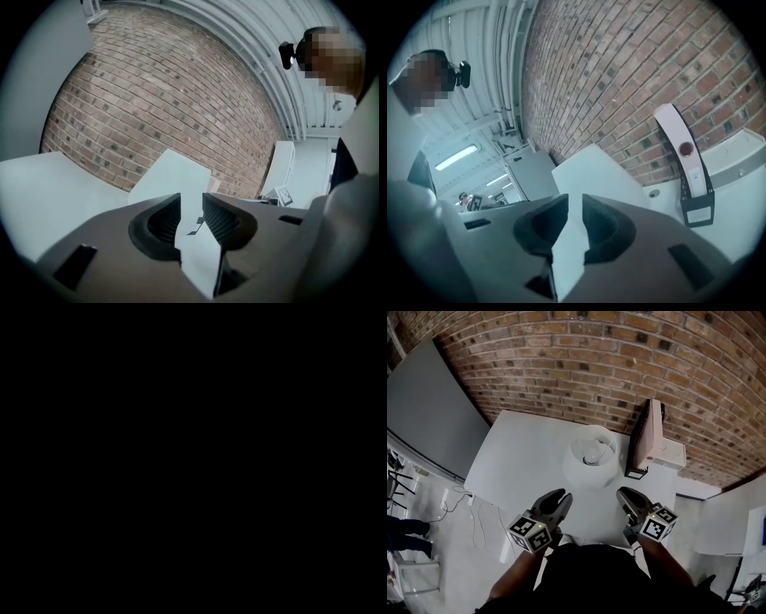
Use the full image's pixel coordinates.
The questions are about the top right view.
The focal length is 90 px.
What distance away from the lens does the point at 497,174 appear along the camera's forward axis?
9.342 ft

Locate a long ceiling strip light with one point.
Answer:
(457, 158)

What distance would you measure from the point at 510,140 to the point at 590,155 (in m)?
2.568

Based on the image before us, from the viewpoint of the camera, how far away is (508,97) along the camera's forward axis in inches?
41.80

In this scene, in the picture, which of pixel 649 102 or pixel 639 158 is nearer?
pixel 649 102

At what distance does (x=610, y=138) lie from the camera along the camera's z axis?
48.8cm

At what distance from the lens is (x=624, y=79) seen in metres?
0.298

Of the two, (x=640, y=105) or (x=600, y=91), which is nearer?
(x=640, y=105)

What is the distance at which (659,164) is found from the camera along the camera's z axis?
1.113 feet

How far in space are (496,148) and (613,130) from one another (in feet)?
10.492

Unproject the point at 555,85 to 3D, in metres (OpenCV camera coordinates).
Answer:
(-0.164, -0.511, 0.606)

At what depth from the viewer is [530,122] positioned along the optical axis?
135.7 centimetres

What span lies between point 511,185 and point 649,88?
15.424 feet

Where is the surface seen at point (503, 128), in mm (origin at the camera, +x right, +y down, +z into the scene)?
(-1557, -489, 1620)

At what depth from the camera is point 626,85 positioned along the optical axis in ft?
1.005

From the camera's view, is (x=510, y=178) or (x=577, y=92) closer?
(x=577, y=92)

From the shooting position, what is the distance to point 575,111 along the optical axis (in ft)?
1.938

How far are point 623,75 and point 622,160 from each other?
42.8cm
